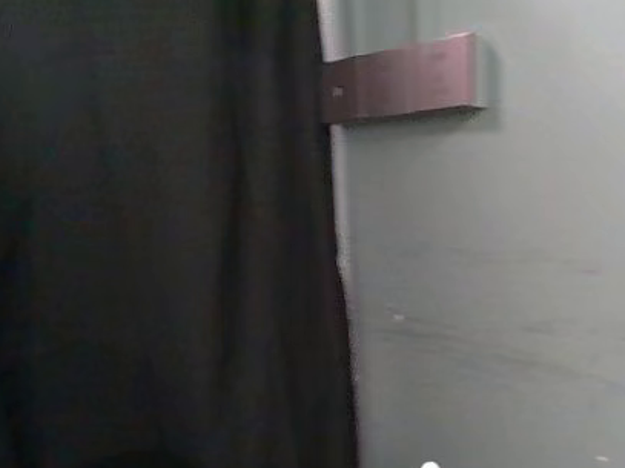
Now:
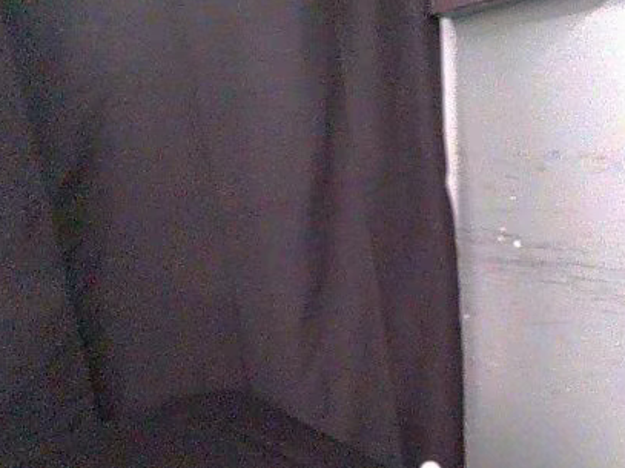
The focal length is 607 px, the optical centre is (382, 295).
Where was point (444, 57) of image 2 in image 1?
[335, 157]
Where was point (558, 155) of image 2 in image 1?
[429, 246]
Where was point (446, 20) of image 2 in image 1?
[336, 127]
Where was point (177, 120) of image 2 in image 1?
[96, 216]
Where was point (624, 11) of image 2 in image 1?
[473, 137]
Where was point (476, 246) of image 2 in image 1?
[365, 318]
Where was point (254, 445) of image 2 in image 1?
out of view
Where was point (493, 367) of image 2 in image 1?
[383, 422]
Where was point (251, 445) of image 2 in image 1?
out of view
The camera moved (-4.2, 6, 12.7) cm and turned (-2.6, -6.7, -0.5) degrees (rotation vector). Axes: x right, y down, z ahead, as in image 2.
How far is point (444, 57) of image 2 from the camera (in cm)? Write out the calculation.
In image 1: (335, 157)
Lens distortion: small
Corrected for the turn = (335, 157) rotated by (2.6, 6.7, 0.5) degrees = (407, 128)
Shift in y = 128 - 57 = 71 px
Pixels from centre = 128 - 295 = -167 px
Depth = (focal length * move down - pixels from centre * move ahead) / shift = (607 * 6 - (-167) * 12.7) / 71 = (3642 - (-2120.9)) / 71 = 5762.9 / 71 = 81.2 cm
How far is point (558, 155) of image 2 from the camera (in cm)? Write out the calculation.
In image 1: (429, 246)
Lens distortion: small
Corrected for the turn = (429, 246) rotated by (2.6, 6.7, 0.5) degrees = (502, 218)
Shift in y = 218 - 155 = 63 px
Pixels from centre = 218 - 295 = -77 px
Depth = (focal length * move down - pixels from centre * move ahead) / shift = (607 * 6 - (-77) * 12.7) / 63 = (3642 - (-977.9)) / 63 = 4619.9 / 63 = 73.3 cm
